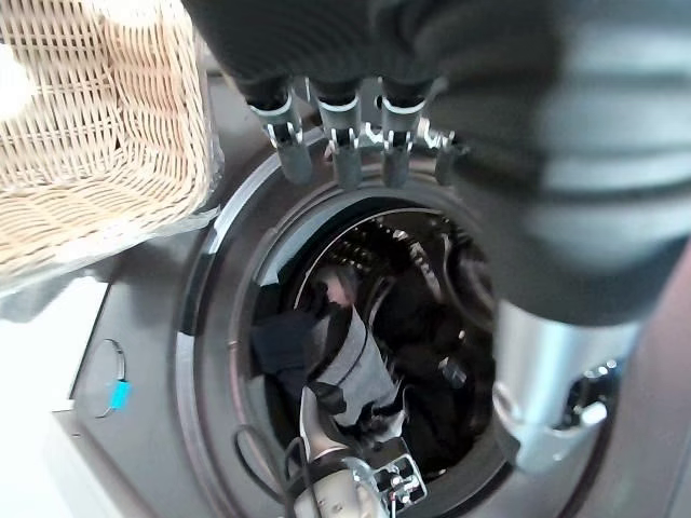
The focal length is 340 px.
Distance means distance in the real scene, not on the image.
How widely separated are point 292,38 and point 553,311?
8.1 centimetres

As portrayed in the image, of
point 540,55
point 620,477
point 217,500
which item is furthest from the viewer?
point 217,500

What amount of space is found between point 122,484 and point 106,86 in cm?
45.3

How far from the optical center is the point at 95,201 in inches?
11.17

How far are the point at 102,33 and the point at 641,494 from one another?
1.806 ft

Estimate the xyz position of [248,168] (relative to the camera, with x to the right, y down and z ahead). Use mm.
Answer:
(-130, -137, 422)

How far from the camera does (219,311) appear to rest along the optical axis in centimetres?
44.0

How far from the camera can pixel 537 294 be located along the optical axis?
7.5 centimetres

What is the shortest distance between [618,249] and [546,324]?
0.074 ft

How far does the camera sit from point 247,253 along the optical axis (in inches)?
17.29

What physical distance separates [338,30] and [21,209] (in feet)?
1.085

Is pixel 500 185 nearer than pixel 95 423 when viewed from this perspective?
Yes

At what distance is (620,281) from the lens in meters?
0.067

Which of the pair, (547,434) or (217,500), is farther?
(217,500)

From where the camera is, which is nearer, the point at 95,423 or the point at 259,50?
the point at 259,50

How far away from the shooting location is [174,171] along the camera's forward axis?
0.304 m

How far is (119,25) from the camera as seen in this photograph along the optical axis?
0.289 metres

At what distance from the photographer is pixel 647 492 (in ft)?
0.694

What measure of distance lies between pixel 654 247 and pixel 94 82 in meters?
0.420

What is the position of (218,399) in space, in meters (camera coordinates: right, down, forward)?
(-0.166, 0.150, 0.416)

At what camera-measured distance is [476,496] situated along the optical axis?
283 mm

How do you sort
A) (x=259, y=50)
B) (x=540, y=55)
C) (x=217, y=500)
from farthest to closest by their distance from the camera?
(x=217, y=500)
(x=259, y=50)
(x=540, y=55)

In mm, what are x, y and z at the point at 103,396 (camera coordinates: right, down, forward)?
(-342, 162, 463)
